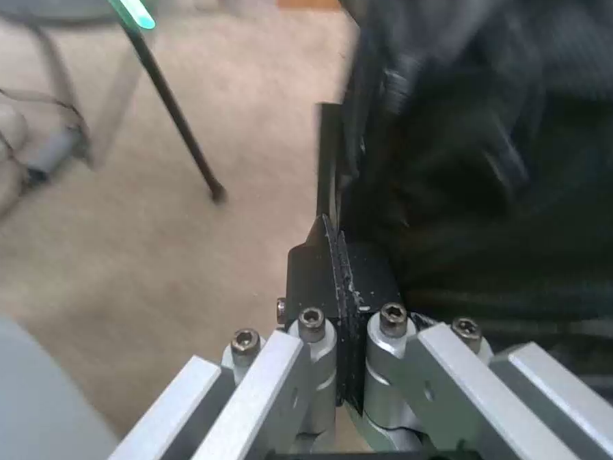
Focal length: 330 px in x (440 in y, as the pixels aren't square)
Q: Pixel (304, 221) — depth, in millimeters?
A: 635 mm
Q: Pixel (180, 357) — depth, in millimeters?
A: 454 mm
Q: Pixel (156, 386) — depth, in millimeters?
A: 429 mm
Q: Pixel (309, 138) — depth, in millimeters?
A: 808 mm
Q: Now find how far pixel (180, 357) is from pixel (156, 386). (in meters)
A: 0.039 m
